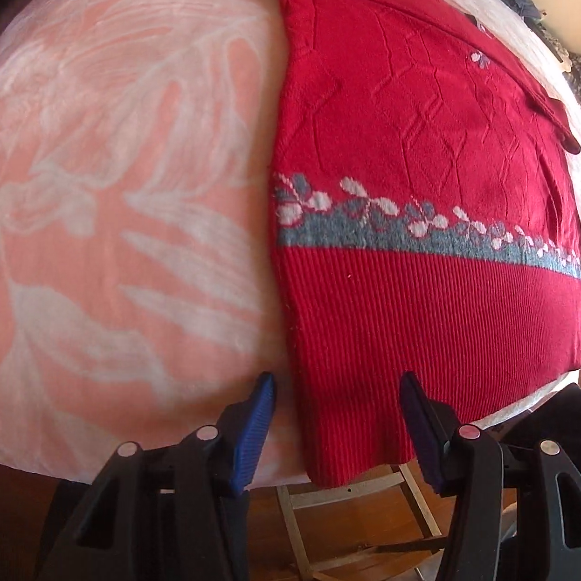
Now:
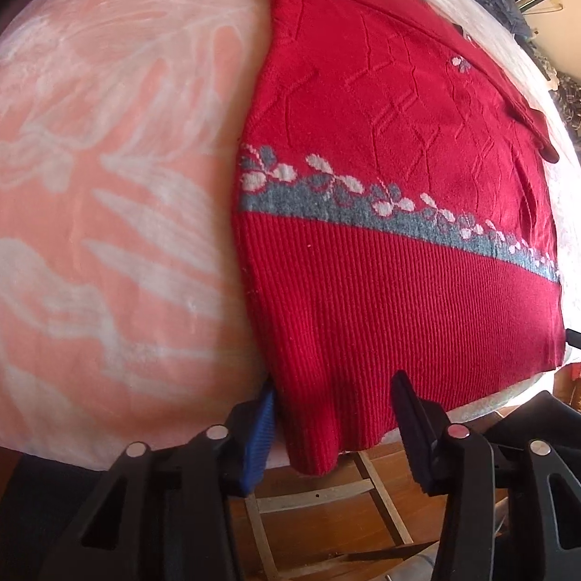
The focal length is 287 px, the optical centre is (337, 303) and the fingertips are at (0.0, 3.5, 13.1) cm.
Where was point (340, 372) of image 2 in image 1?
[380, 396]
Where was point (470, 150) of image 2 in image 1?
[497, 154]
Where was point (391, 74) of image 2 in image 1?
[414, 79]
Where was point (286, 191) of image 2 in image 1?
[322, 221]
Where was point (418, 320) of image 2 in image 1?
[454, 337]
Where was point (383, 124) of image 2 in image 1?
[413, 136]
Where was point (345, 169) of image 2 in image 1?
[379, 190]
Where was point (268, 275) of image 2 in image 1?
[311, 310]
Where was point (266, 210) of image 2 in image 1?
[305, 243]
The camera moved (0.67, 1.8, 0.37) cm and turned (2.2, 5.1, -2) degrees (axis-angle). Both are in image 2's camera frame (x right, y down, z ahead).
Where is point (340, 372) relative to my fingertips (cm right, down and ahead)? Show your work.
Same point in image 1: (380, 396)
Lens distortion: too large to triangulate
Depth ≈ 12.6 cm
Right of the camera = (x - centre x) · depth / focal length = (340 - 337) · 12.6 / 287 = 0.1 cm
Down from the camera = (y - centre y) · depth / focal length = (372 - 303) · 12.6 / 287 = 3.0 cm
From the fingertips = (right, down, depth) - fingertips = (0.1, 3.0, 12.6) - (0.0, 3.5, 13.1) = (0.1, -0.5, -0.5) cm
Would closing now pinch that exact spot? yes
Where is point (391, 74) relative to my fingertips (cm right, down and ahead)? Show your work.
Same point in image 1: (414, 79)
Lens distortion: too large to triangulate
Depth ≈ 16.5 cm
Right of the camera ≈ 4.1 cm
Down from the camera ≈ -17.5 cm
From the fingertips = (right, down, depth) - fingertips = (4.1, -17.5, 16.5) - (0.0, 3.5, 13.1) = (4.1, -21.0, 3.4) cm
Would closing now pinch that exact spot? no
